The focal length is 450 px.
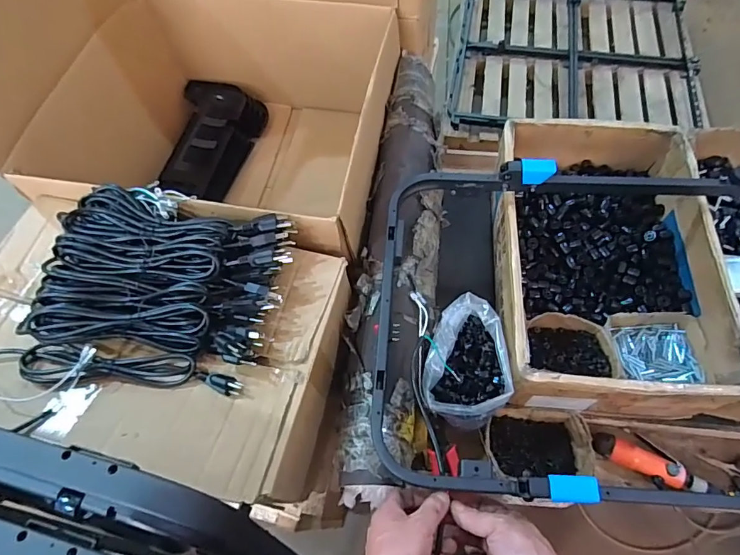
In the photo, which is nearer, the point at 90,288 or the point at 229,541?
the point at 229,541

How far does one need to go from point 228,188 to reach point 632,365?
91.4 cm

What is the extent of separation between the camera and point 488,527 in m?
0.50

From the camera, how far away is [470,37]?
216.4cm

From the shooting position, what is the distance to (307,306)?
0.65 meters

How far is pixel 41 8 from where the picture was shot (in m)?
0.81

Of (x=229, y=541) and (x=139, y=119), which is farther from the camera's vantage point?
(x=139, y=119)

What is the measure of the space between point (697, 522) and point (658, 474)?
815 mm

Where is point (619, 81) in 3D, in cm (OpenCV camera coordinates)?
(118.0, -92.6, 205.2)

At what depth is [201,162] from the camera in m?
1.03

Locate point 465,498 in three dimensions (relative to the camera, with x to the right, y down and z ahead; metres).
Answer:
(0.120, 0.275, 0.551)

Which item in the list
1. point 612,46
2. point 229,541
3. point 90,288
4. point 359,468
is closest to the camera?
point 229,541

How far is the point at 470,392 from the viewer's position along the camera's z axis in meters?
0.68

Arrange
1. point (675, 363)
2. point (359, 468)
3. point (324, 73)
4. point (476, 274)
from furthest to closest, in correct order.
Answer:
point (324, 73) > point (476, 274) > point (675, 363) > point (359, 468)

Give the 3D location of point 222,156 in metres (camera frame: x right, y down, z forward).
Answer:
(-0.332, -0.274, 1.039)

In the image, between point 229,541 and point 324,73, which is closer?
point 229,541

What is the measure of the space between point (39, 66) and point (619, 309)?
3.629ft

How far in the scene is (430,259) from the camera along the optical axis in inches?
29.43

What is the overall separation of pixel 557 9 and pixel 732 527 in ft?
7.59

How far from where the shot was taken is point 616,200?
920mm

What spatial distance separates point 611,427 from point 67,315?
2.935 feet

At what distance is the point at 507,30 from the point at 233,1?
1.71m

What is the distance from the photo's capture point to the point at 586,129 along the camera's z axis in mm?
852
